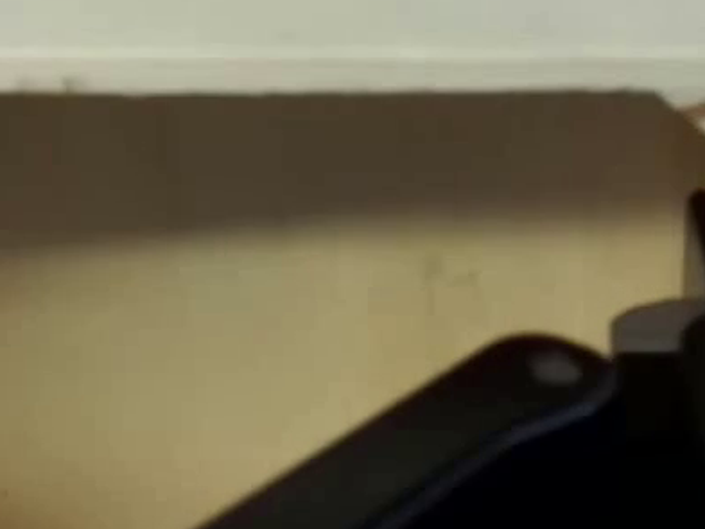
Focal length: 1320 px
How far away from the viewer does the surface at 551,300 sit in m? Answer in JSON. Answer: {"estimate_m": 0.210}
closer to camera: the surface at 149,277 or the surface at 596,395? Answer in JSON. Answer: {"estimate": "surface at 596,395"}
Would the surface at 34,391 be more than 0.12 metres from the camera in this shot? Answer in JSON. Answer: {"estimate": true}
